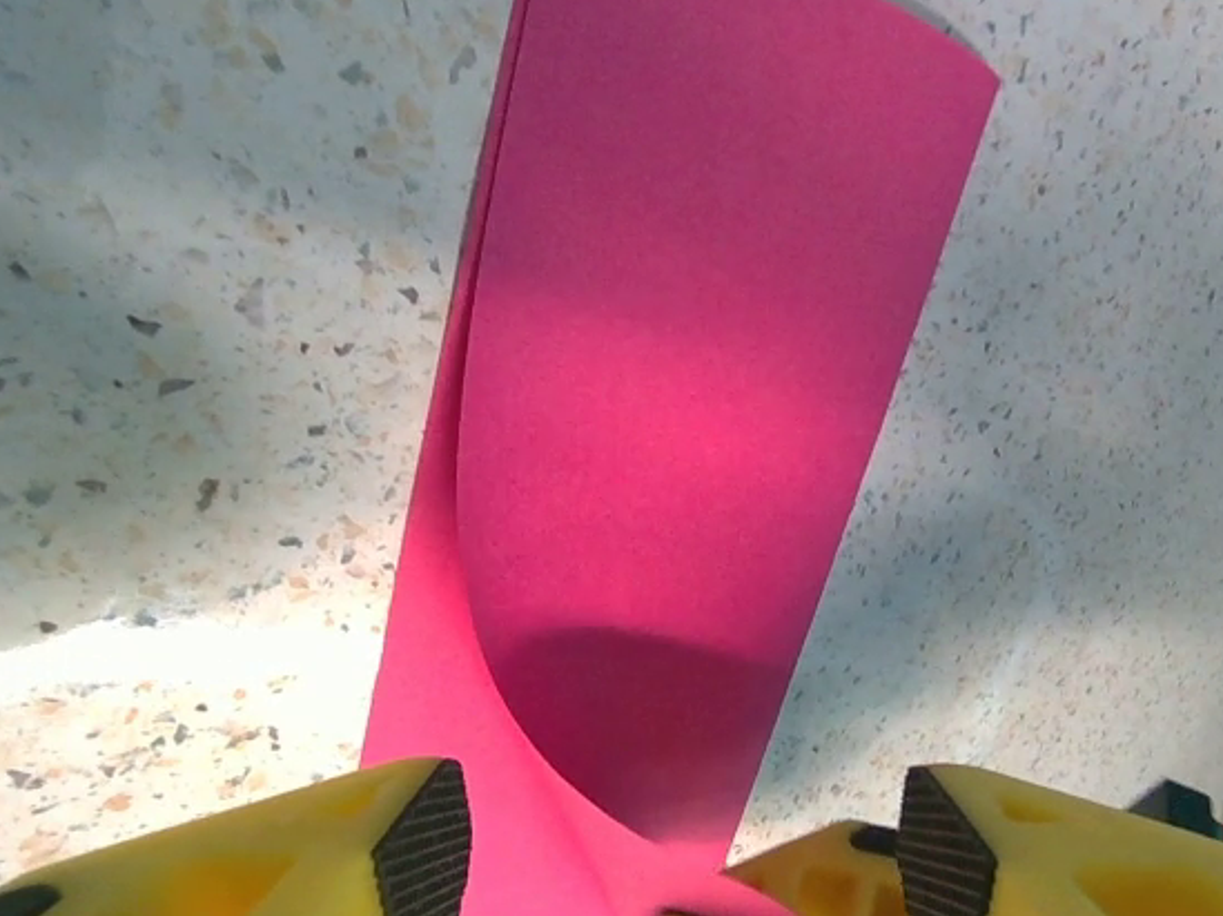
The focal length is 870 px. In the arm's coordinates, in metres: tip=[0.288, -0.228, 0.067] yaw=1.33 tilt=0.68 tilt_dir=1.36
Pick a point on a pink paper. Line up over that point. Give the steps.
Pink paper: pixel (729, 143)
Where the gripper would land: (452, 578)
Gap right in the picture ~ 0.054 m
Gap up in the picture ~ 0.061 m
Picture right, in the arm's axes = (cos(yaw), sin(yaw)) = (cos(1.33), sin(1.33)) = (0.238, 0.971)
Picture up, in the arm's axes = (-sin(yaw), cos(yaw)) = (-0.971, 0.238)
Move = gap right * picture right + gap up * picture up = 0.054 * (0.238, 0.971) + 0.061 * (-0.971, 0.238) = (-0.046, 0.067) m
Target = tip + move = (0.288, -0.228) + (-0.046, 0.067) = (0.242, -0.161) m
Distance to move = sqrt((-0.046)**2 + 0.067**2) = 0.081 m
Lined up already (within 0.02 m)? 0.081 >= 0.02, so no
